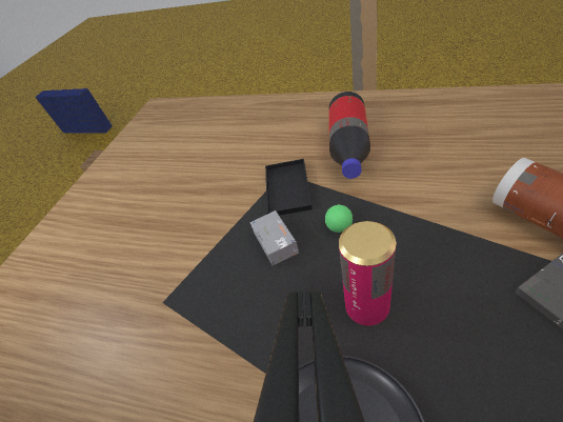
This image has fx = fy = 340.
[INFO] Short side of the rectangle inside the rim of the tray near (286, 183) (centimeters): 7 cm
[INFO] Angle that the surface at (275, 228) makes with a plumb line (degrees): 90 deg
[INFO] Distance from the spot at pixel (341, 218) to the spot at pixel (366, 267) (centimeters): 17 cm
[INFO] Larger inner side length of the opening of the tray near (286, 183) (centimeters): 11 cm
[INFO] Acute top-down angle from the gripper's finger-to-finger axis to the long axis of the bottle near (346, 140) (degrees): 86 deg
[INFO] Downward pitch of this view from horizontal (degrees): 45 deg
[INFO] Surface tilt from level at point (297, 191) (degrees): 0 deg
